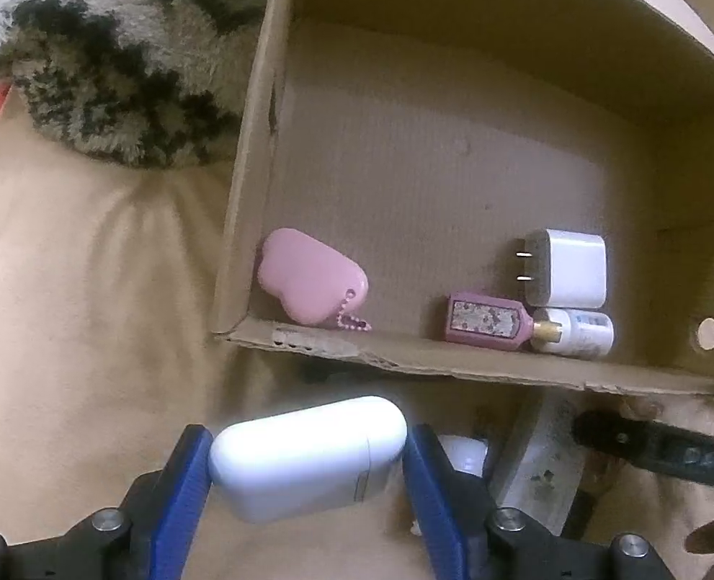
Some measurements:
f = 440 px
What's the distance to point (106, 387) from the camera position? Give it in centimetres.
Estimated at 17.5 centimetres.
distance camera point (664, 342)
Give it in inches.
Close to 9.9 inches.
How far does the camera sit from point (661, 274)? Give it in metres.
Maybe 0.260 metres.
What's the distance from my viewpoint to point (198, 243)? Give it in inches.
I'd say 8.2 inches.
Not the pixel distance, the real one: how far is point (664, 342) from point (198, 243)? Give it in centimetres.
My estimate is 29.9 centimetres.
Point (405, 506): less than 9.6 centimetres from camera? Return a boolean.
false
